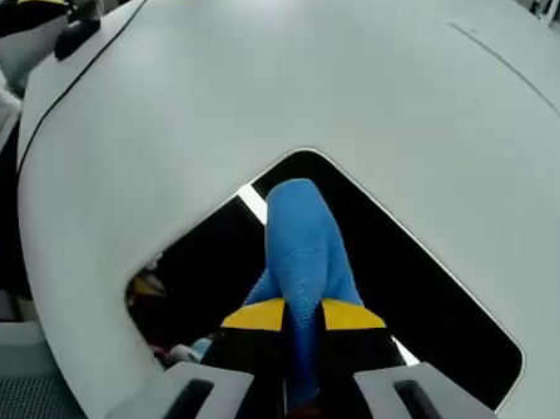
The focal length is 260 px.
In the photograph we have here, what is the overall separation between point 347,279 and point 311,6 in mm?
312

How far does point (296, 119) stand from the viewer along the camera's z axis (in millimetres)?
182

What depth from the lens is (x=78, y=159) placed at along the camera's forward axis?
184mm

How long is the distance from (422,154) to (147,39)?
0.332 m

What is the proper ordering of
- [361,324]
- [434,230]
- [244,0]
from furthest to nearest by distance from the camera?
1. [244,0]
2. [434,230]
3. [361,324]

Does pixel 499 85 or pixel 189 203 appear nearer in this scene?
pixel 189 203

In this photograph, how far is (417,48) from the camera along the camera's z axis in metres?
0.218

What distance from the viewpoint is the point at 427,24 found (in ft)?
0.794

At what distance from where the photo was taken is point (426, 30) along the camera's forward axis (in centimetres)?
23.5

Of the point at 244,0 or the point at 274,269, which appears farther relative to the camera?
the point at 244,0

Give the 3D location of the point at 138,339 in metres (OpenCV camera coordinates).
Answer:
(-0.085, 0.081, 0.130)

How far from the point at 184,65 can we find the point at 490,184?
0.948 ft

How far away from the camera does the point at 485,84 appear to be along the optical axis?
0.648 feet

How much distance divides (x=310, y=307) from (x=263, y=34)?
0.255m

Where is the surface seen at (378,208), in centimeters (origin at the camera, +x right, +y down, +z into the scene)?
(5.9, 0.0, 15.0)

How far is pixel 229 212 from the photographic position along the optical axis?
0.154m

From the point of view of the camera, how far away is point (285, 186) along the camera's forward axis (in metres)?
0.142

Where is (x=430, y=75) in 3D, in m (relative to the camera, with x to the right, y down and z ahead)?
(0.144, -0.125, 0.200)

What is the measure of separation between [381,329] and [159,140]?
0.188m

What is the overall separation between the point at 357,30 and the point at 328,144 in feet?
0.546

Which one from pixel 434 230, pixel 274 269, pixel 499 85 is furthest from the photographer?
pixel 499 85

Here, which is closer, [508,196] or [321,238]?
[321,238]

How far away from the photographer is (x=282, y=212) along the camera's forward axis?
5.20 inches
